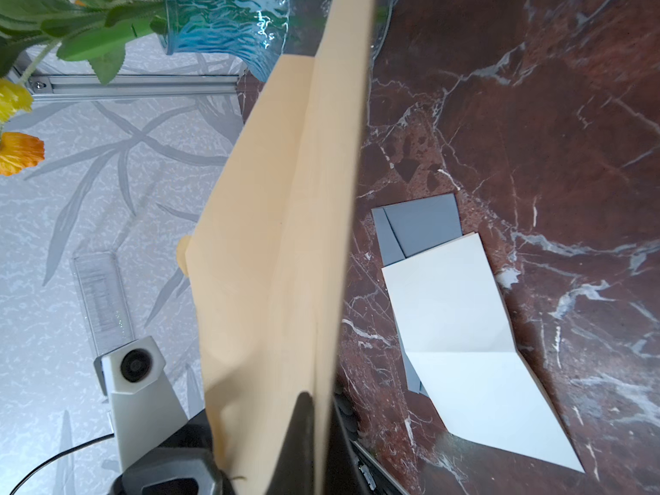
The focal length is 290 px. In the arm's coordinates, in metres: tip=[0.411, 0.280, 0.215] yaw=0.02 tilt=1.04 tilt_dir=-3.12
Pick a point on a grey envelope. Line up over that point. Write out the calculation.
Grey envelope: at (418, 224)
Going straight down, the gripper lands at: (592, 246)
Offset right in the picture ≈ -0.133 m
Offset up in the picture ≈ -0.036 m, ignoring height (the point only appears above the landing spot because of the viewpoint)
Picture right, in the arm's axes = (cos(yaw), sin(yaw)) = (cos(0.02), sin(0.02)) = (1.000, 0.020)
Picture up, in the arm's axes = (-sin(yaw), cos(yaw)) = (-0.020, 1.000)
Move = offset right × picture right + offset up × picture up = -0.133 × (1.000, 0.020) + (-0.036) × (-0.020, 1.000) = (-0.132, -0.039) m
New position = tip + move = (0.411, 0.280) + (-0.132, -0.039) = (0.279, 0.241) m
Distance to move = √((-0.132)² + (-0.039)²) = 0.138 m
Lined up to begin with (within 0.02 m)? 0.138 ≥ 0.02, so no
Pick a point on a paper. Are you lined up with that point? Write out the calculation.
Paper: at (487, 395)
Going straight down, the gripper lands at: (592, 246)
Offset right in the picture ≈ -0.023 m
Offset up in the picture ≈ -0.158 m
Picture right, in the arm's axes = (cos(yaw), sin(yaw)) = (cos(0.02), sin(0.02)) = (1.000, 0.020)
Picture up, in the arm's axes = (-sin(yaw), cos(yaw)) = (-0.020, 1.000)
Move = offset right × picture right + offset up × picture up = -0.023 × (1.000, 0.020) + (-0.158) × (-0.020, 1.000) = (-0.020, -0.158) m
New position = tip + move = (0.411, 0.280) + (-0.020, -0.158) = (0.391, 0.122) m
Distance to move = √((-0.020)² + (-0.158)²) = 0.159 m
Lined up (within 0.02 m)? 0.159 ≥ 0.02, so no
